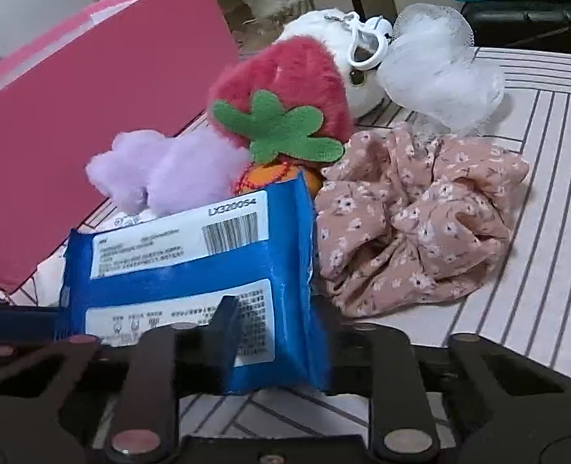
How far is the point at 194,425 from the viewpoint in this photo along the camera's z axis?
155 mm

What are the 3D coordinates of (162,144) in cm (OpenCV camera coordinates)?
(-6.9, -4.9, 25.0)

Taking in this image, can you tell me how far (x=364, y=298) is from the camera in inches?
6.48

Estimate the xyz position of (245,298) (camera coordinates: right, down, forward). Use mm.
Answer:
(-14, 24, 164)

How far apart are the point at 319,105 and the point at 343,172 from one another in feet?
0.095

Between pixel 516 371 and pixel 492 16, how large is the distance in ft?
2.580

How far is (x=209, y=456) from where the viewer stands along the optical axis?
0.182ft

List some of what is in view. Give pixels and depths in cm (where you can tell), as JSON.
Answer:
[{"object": "white mesh pouf", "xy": [439, 74]}, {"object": "whole floral scrunchie", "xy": [420, 228], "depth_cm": 14.9}]

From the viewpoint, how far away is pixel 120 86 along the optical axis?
308 millimetres

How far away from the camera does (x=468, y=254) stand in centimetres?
14.3

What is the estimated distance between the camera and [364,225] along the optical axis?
0.543 ft

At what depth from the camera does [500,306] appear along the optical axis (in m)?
0.152

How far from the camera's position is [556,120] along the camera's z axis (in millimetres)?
215

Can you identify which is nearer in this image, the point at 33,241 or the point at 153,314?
the point at 153,314

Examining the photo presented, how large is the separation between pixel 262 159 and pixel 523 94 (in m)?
0.168

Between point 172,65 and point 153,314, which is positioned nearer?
point 153,314

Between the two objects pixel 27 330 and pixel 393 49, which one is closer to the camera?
pixel 27 330

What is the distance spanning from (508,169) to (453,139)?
0.028 m
